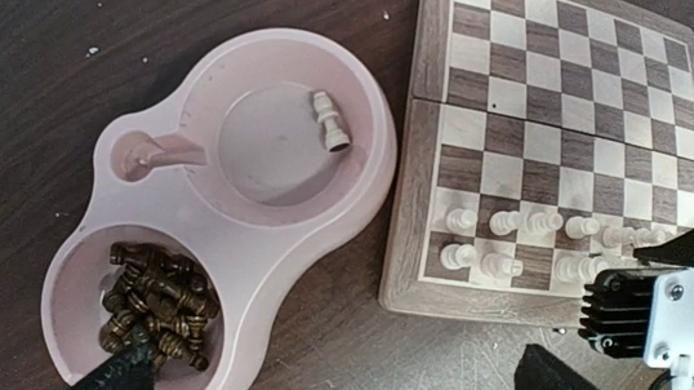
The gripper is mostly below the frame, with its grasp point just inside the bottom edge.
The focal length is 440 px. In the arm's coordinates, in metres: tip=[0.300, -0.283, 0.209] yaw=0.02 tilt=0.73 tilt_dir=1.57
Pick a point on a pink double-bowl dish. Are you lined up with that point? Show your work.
Pink double-bowl dish: at (223, 176)
Going straight down, the gripper lands at: (331, 314)
Error right in the image: about -0.075 m
Error up in the image: about 0.093 m
Image right, in the arm's axes = (cos(yaw), sin(yaw)) = (cos(0.02), sin(0.02)) = (1.000, 0.020)
Image up, in the arm's axes = (-sin(yaw), cos(yaw)) = (-0.020, 1.000)
Move = error right * image right + error up * image up = -0.075 * (1.000, 0.020) + 0.093 * (-0.020, 1.000) = (-0.077, 0.091) m
Target = tip + move = (0.300, -0.283) + (-0.077, 0.091) = (0.223, -0.192) m
Length of the move = sqrt((-0.077)^2 + 0.091^2) = 0.119 m
Lined up (within 0.02 m)? 0.119 >= 0.02, so no
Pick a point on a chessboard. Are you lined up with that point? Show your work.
Chessboard: at (556, 94)
Going straight down, the gripper lands at: (331, 314)
Error right in the image: about 0.169 m
Error up in the image: about 0.153 m
Image right, in the arm's axes = (cos(yaw), sin(yaw)) = (cos(0.02), sin(0.02)) = (1.000, 0.020)
Image up, in the arm's axes = (-sin(yaw), cos(yaw)) = (-0.020, 1.000)
Move = error right * image right + error up * image up = 0.169 * (1.000, 0.020) + 0.153 * (-0.020, 1.000) = (0.166, 0.156) m
Target = tip + move = (0.300, -0.283) + (0.166, 0.156) = (0.466, -0.127) m
Length of the move = sqrt(0.166^2 + 0.156^2) = 0.228 m
Lined up (within 0.02 m)? 0.228 >= 0.02, so no
